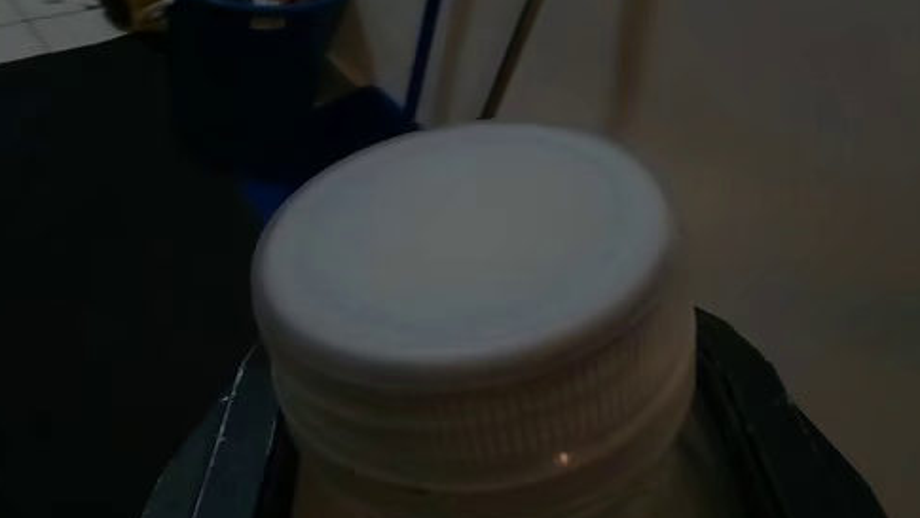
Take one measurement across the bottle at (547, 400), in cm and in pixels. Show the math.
Real span ≈ 3.6 cm
Endpoints: (290, 427), (694, 385)
Span in the image = sqrt((694 - 290)^2 + (427 - 385)^2) = 406 px
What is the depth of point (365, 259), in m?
0.068
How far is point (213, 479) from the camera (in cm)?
6.7
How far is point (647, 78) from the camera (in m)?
0.798
